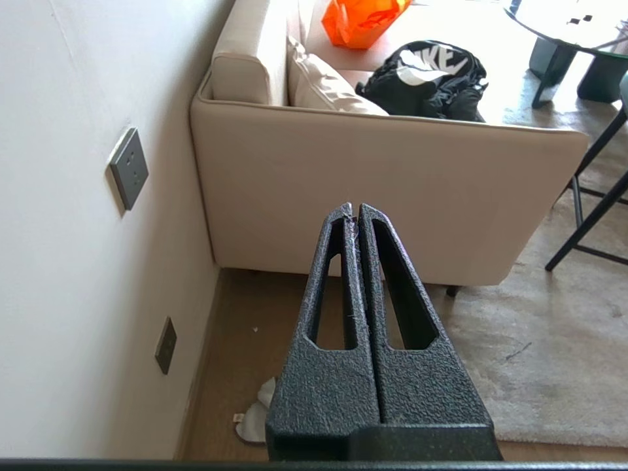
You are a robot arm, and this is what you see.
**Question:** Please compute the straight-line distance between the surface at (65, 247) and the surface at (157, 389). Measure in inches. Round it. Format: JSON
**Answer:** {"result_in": 17}

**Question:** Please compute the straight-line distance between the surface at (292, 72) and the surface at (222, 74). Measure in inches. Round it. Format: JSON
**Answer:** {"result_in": 12}

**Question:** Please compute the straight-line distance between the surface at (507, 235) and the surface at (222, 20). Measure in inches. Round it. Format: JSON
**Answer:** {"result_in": 35}

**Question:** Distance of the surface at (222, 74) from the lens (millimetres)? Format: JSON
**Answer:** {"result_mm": 837}

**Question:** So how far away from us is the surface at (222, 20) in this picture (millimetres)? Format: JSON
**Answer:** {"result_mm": 1060}

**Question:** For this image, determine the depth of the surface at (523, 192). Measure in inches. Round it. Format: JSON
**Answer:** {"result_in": 38}

